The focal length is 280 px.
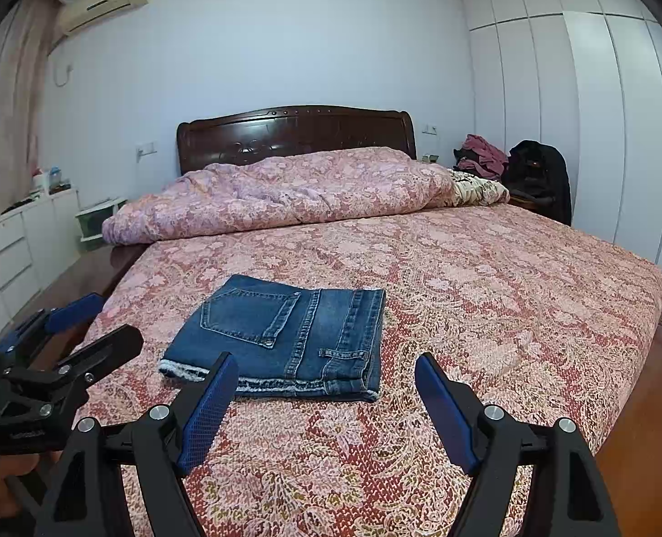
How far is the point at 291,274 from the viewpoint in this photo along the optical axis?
23.05 inches

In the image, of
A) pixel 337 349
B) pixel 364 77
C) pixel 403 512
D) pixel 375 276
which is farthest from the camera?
pixel 364 77

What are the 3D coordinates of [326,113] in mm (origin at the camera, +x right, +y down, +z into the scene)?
(-27, -1174, 1897)

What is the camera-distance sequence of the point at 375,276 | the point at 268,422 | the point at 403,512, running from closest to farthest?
the point at 403,512
the point at 268,422
the point at 375,276

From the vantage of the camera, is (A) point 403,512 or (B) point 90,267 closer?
(A) point 403,512

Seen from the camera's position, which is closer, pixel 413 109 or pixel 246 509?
pixel 246 509

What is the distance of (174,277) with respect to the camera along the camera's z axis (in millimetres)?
601

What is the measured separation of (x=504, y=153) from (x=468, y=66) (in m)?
1.05

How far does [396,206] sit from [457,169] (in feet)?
5.69

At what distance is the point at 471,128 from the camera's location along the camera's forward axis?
2.36 m

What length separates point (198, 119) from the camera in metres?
1.68

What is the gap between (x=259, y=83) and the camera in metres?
1.73

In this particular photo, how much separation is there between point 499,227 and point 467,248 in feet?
1.10

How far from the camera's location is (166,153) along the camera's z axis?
66.12 inches

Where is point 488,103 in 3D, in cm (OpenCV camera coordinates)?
(154.6, -165.6, 209.4)

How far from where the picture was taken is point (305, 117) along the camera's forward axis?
186.4cm

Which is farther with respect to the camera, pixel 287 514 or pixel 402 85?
pixel 402 85

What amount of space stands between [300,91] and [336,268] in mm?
1859

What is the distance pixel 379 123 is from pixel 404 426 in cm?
223.4

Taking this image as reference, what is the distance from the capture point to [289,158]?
1.62 metres

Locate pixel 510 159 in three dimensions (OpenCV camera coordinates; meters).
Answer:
(1.439, -0.901, 1.804)

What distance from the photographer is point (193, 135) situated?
165.6cm

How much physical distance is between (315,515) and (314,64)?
243.6 centimetres
